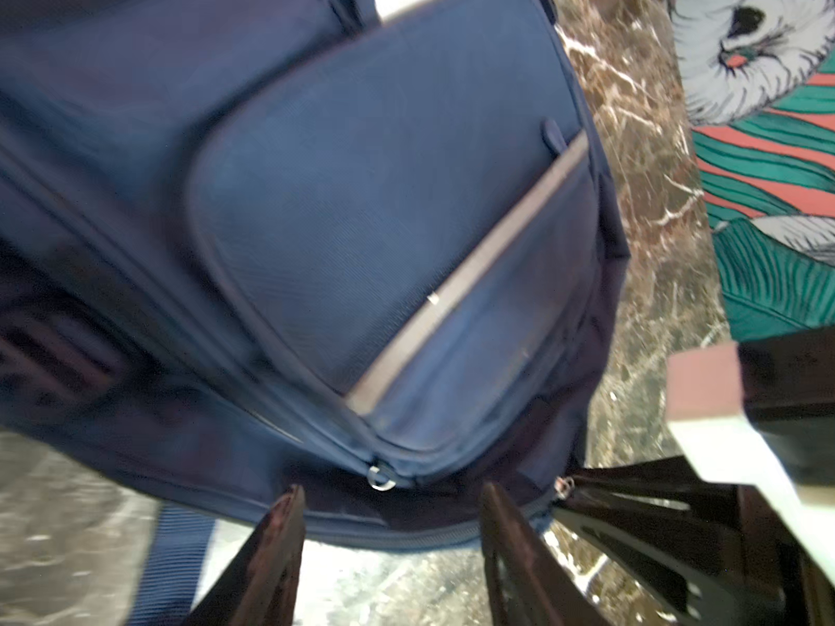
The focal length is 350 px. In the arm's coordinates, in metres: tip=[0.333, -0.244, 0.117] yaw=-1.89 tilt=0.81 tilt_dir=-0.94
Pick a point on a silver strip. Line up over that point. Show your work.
Silver strip: pixel (446, 298)
Going straight down, the gripper lands at: (320, 459)
Error right in the image ≈ 0.050 m
Error up in the image ≈ 0.062 m
Image right, in the arm's axes = (cos(yaw), sin(yaw)) = (cos(-1.89), sin(-1.89)) = (-0.314, -0.949)
Image up, in the arm's axes = (-sin(yaw), cos(yaw)) = (0.949, -0.314)
Move = error right × image right + error up × image up = 0.050 × (-0.314, -0.949) + 0.062 × (0.949, -0.314) = (0.043, -0.067) m
New position = tip + move = (0.333, -0.244) + (0.043, -0.067) = (0.376, -0.311) m
Distance to move = √(0.043² + (-0.067)²) = 0.080 m
Lined up already (within 0.02 m)? 0.080 ≥ 0.02, so no
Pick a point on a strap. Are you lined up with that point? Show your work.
Strap: pixel (167, 588)
Going straight down, the gripper lands at: (320, 459)
Error right in the image ≈ -0.047 m
Error up in the image ≈ -0.052 m
Image right, in the arm's axes = (cos(yaw), sin(yaw)) = (cos(-1.89), sin(-1.89)) = (-0.314, -0.949)
Image up, in the arm's axes = (-sin(yaw), cos(yaw)) = (0.949, -0.314)
Move = error right × image right + error up × image up = -0.047 × (-0.314, -0.949) + (-0.052) × (0.949, -0.314) = (-0.035, 0.061) m
New position = tip + move = (0.333, -0.244) + (-0.035, 0.061) = (0.298, -0.183) m
Distance to move = √((-0.035)² + 0.061²) = 0.070 m
Lined up (within 0.02 m)? 0.070 ≥ 0.02, so no
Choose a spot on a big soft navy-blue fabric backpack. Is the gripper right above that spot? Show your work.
Big soft navy-blue fabric backpack: pixel (265, 253)
Going straight down, the gripper lands at: (320, 459)
Error right in the image ≈ -0.028 m
Error up in the image ≈ 0.070 m
Image right, in the arm's axes = (cos(yaw), sin(yaw)) = (cos(-1.89), sin(-1.89)) = (-0.314, -0.949)
Image up, in the arm's axes = (-sin(yaw), cos(yaw)) = (0.949, -0.314)
Move = error right × image right + error up × image up = -0.028 × (-0.314, -0.949) + 0.070 × (0.949, -0.314) = (0.075, 0.005) m
New position = tip + move = (0.333, -0.244) + (0.075, 0.005) = (0.408, -0.239) m
Distance to move = √(0.075² + 0.005²) = 0.075 m
Lined up (within 0.02 m)? 0.075 ≥ 0.02, so no
